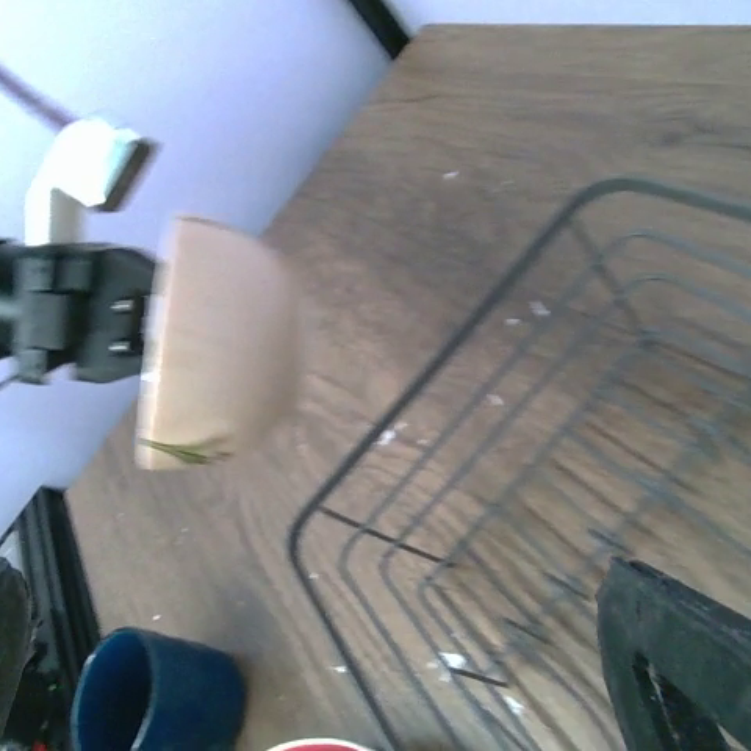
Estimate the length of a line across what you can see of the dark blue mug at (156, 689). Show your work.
Actual size ~ 11.7 cm
Opposite edges: (77, 689), (244, 689)
Size in pixels = 244 - 77 = 167 px
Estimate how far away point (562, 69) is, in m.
0.510
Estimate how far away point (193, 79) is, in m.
0.671
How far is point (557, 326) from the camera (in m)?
0.404
